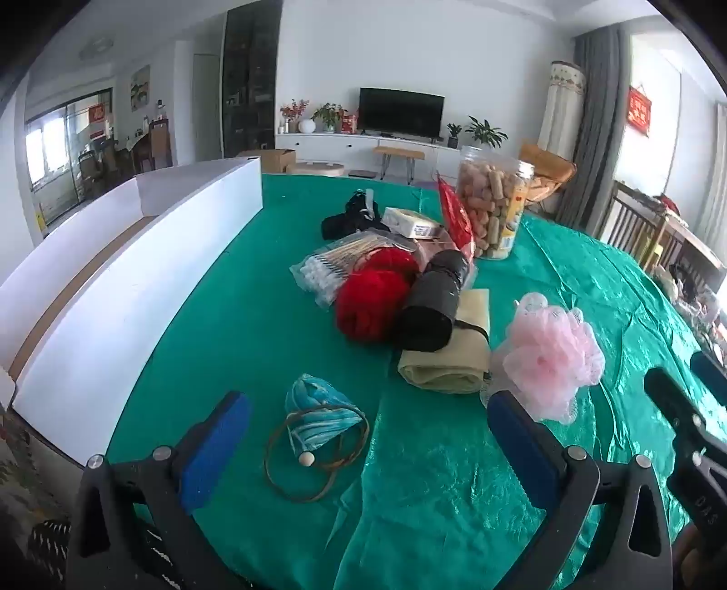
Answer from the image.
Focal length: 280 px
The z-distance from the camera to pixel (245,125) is 100 in.
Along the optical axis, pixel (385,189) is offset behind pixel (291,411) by 17 in.
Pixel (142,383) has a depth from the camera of 7 in.
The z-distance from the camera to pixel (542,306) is 7 in.
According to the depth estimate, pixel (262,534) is 5 in from the camera.
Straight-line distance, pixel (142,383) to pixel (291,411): 6 in.
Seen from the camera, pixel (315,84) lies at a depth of 89 in.
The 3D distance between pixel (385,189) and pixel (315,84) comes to 111 in.
